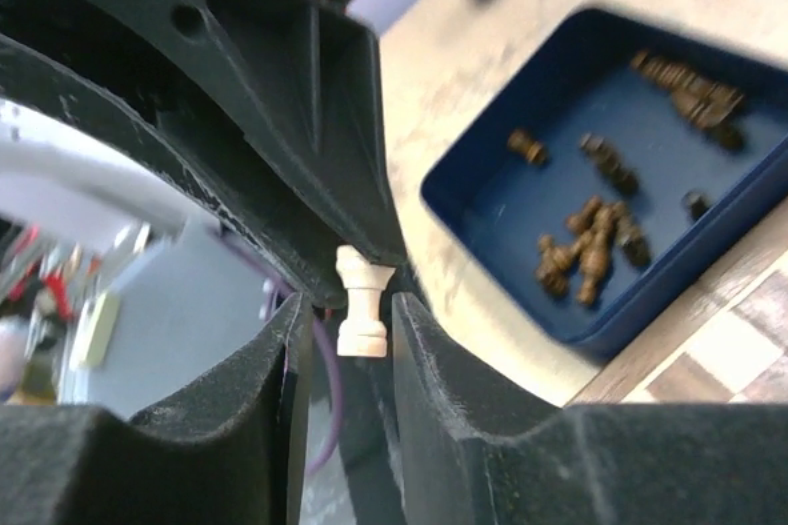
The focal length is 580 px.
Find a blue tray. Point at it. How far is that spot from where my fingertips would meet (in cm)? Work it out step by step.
Where the fingertips would meet: pixel (351, 303), depth ~ 15.0 cm
Blue tray: pixel (502, 200), depth ~ 44.8 cm
Forward = object depth - fingertip depth = 44.8 - 15.0 = 29.8 cm
Right of the fingertips ~ 11.3 cm
Down from the fingertips ~ -4.9 cm
Total distance = sqrt(forward**2 + right**2 + down**2) = sqrt(29.8**2 + 11.3**2 + (-4.9)**2) = 32.2 cm
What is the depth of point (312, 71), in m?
0.161
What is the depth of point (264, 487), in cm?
7.4
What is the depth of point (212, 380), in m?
0.088
